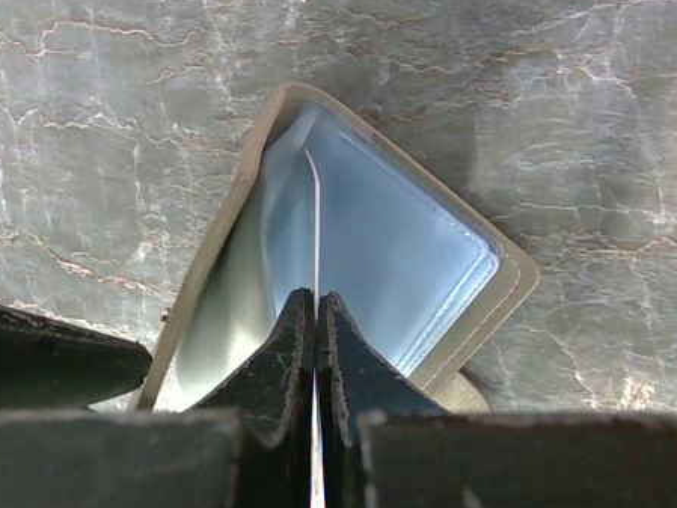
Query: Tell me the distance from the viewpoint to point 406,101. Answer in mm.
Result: 158 mm
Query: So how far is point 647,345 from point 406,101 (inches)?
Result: 3.5 in
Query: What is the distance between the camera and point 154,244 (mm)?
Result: 212 mm
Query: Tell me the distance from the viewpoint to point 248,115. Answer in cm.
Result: 18.0 cm
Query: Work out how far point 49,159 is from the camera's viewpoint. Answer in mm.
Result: 223 mm
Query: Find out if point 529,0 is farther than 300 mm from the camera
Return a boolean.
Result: false
